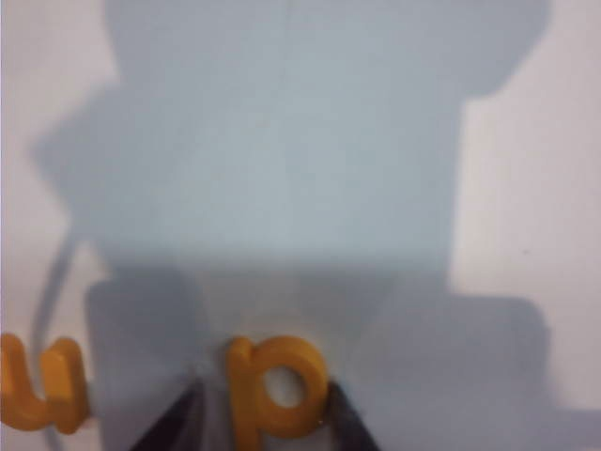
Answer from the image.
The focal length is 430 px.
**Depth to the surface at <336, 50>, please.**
82mm

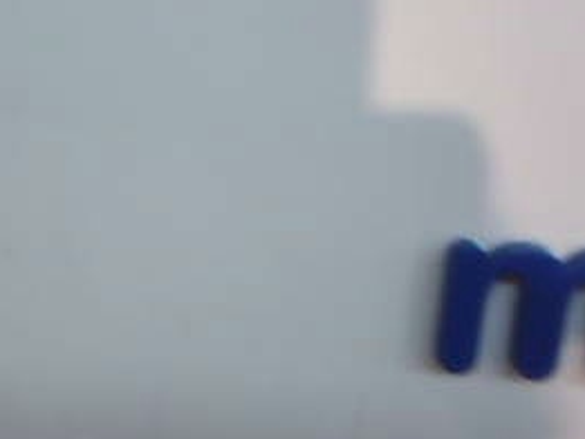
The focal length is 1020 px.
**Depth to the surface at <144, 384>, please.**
186mm

